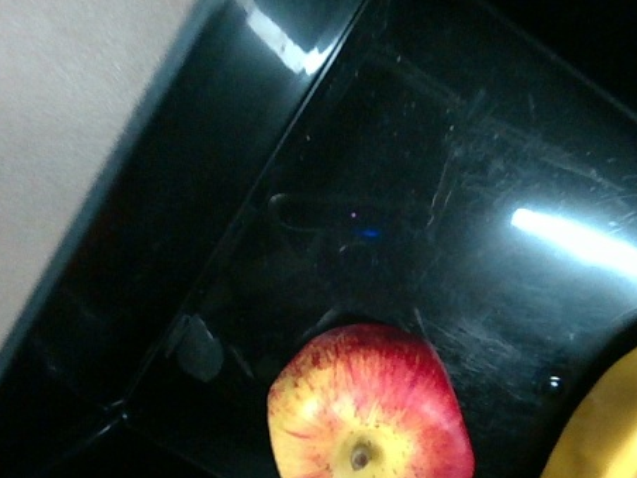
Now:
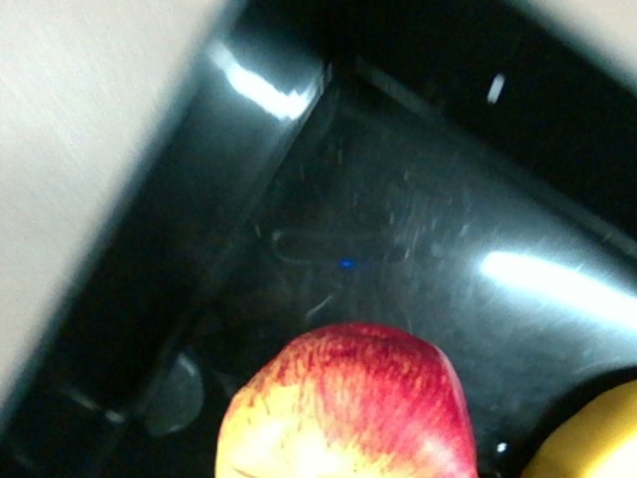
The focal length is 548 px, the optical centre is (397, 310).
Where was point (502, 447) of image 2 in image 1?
[555, 381]
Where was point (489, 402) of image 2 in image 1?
[545, 332]
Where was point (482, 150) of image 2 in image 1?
[551, 58]
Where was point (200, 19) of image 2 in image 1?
out of view
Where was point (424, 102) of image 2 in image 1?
[492, 1]
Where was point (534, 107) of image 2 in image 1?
out of view
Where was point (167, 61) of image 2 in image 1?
out of view
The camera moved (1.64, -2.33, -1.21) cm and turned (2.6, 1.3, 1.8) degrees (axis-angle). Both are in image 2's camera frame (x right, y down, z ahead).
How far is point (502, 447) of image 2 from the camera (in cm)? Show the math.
Match in image 1: (555, 381)
Lens distortion: small
Without the rotation = (555, 381) rotated by (-2.6, -1.3, -1.8) degrees = (545, 401)
Parallax in y = 401 - 447 = -46 px
Pixels from centre = 401 - 310 = 91 px
Depth = (focal length · move down - pixels from centre · move ahead) / parallax = (548 · (-2.33) - 91 · (-1.21)) / (-46) = (-1276.84 - (-110.11)) / (-46) = -1166.73 / (-46) = 25.4 cm
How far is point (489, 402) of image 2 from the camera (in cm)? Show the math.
Match in image 1: (545, 332)
Lens distortion: small
Without the rotation = (545, 332) rotated by (-2.6, -1.3, -1.8) degrees = (533, 352)
Parallax in y = 352 - 402 = -50 px
Pixels from centre = 352 - 310 = 42 px
Depth = (focal length · move down - pixels from centre · move ahead) / parallax = (548 · (-2.33) - 42 · (-1.21)) / (-50) = (-1276.84 - (-50.82)) / (-50) = -1226.02 / (-50) = 24.5 cm
